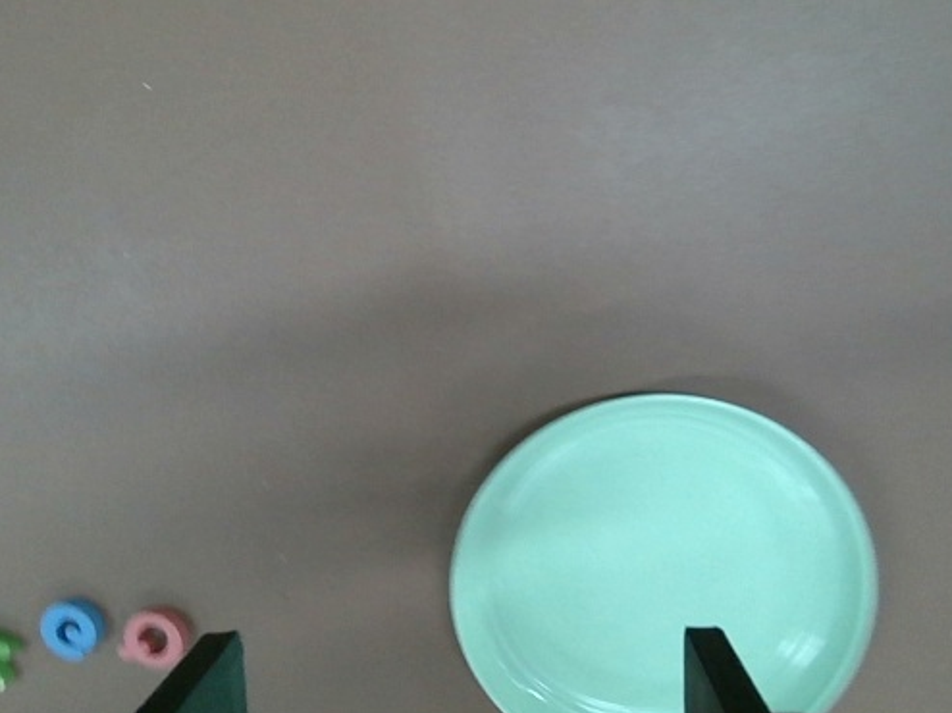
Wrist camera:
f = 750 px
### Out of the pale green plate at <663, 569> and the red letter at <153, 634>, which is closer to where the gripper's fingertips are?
the pale green plate

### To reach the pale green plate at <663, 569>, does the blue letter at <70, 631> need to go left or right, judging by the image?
right

